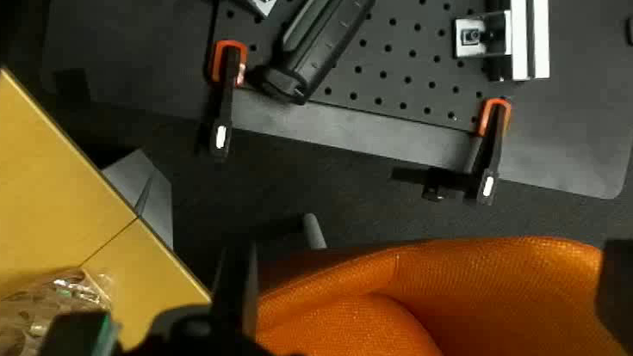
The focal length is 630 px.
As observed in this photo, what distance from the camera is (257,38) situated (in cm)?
57.5

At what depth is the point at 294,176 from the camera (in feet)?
4.66

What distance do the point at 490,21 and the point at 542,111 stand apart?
0.13 metres

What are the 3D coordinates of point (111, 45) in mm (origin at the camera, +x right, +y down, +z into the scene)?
(-178, -116, 557)

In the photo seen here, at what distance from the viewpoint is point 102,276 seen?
1.790 ft

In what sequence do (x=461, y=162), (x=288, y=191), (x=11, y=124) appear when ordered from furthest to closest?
1. (x=288, y=191)
2. (x=461, y=162)
3. (x=11, y=124)

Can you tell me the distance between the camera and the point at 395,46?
0.61 m

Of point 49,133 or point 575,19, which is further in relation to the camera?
point 575,19

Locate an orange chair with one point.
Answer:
(465,320)

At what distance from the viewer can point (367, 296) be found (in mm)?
800

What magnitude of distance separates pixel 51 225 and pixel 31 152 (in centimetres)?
6.3

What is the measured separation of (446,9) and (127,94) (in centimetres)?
31.0

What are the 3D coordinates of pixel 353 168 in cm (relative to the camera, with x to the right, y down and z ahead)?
(8.5, -2.0, 145.0)

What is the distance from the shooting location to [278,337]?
77.9 centimetres

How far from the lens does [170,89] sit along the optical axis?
57.0 centimetres

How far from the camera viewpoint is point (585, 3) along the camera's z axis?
672 millimetres

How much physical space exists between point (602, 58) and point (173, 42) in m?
0.45

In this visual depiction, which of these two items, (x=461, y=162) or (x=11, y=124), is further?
(x=461, y=162)
